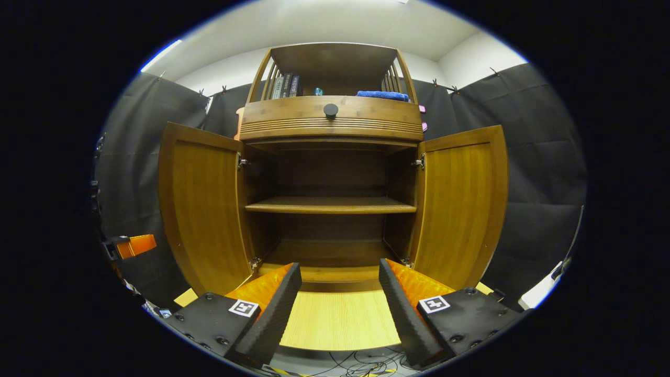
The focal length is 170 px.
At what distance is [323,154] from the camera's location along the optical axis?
0.85 metres

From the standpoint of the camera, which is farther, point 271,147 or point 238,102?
point 238,102

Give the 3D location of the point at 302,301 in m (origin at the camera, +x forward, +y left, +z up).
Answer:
(0.485, 0.121, -0.457)

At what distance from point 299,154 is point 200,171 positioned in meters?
0.61

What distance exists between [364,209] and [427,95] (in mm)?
1171

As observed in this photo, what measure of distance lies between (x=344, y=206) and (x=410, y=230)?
0.26 metres

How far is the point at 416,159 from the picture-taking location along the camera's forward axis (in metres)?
0.50

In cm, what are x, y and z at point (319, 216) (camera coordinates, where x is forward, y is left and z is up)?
(89.6, 9.0, -14.8)

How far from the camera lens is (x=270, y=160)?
0.72 meters

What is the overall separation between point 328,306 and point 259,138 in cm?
67.0

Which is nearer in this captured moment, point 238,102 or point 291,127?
point 291,127

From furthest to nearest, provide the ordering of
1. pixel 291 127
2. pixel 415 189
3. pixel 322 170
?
1. pixel 322 170
2. pixel 415 189
3. pixel 291 127

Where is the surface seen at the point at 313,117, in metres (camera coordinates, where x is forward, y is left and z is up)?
(0.437, 0.065, 0.245)

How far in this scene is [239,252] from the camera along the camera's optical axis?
1.431 feet

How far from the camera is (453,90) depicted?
911mm

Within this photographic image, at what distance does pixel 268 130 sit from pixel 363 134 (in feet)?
0.90

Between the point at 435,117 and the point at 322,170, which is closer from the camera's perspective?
the point at 322,170

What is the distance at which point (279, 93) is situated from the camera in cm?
58.6

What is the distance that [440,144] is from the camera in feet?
1.18

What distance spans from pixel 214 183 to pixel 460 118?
60.36 inches

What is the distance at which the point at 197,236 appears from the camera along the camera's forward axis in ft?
0.86

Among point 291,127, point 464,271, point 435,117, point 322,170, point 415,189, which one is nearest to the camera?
point 464,271

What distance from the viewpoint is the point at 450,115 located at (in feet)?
3.06
